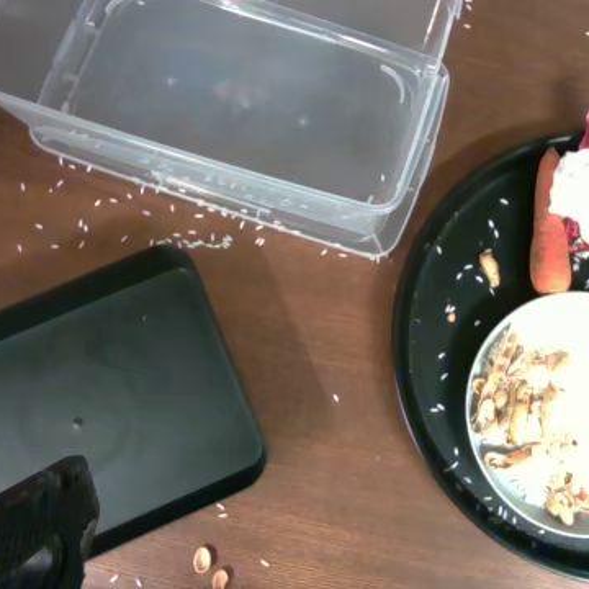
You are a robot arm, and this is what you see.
Prompt: Figure out whether the bowl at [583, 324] lies left or right of the hand.
Response: Right.

Prompt: How deep is the bowl relative to the fingertips, in the gripper's pointing direction? A rough figure will do. Spell it out.
Response: Thirty-one centimetres.

